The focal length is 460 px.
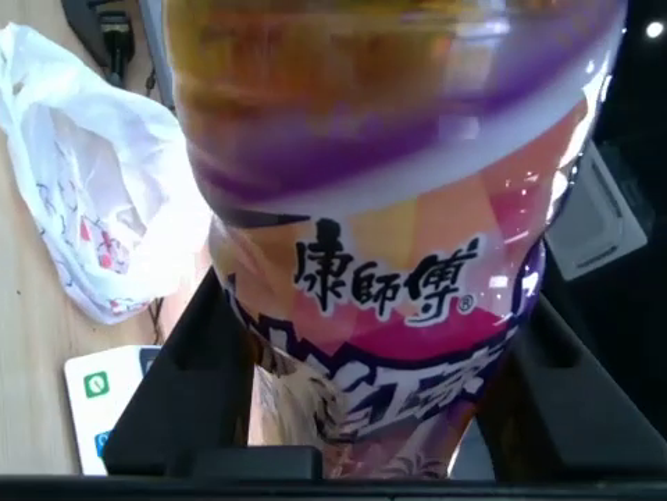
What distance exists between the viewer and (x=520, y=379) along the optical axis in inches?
3.18

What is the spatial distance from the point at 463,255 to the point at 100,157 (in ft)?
2.15

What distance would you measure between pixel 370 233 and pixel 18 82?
449 mm

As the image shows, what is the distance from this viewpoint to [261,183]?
6.1 centimetres

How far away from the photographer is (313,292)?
2.69 inches

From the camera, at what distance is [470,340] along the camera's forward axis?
7.4 cm

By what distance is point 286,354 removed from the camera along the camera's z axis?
77 millimetres

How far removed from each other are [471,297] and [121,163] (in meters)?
0.67

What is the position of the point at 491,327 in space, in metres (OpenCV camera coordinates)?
(0.025, 0.013, 0.074)

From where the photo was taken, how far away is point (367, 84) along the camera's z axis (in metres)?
0.05

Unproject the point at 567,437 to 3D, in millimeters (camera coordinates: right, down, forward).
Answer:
(35, 28, 69)

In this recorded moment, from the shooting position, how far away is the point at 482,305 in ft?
0.23

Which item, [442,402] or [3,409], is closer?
[442,402]

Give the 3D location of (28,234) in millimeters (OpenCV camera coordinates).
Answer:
(-251, -13, 370)

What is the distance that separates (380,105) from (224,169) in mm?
24

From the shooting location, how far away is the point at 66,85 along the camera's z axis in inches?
17.05

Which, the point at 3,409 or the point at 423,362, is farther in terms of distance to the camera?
the point at 3,409

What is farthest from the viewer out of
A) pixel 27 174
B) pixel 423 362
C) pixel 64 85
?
pixel 64 85

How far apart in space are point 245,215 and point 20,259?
0.36 m

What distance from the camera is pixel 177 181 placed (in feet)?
2.09

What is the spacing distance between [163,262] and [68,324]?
0.19 metres

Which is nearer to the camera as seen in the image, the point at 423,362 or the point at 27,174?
the point at 423,362

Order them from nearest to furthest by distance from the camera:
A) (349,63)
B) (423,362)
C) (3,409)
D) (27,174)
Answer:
(349,63) < (423,362) < (3,409) < (27,174)
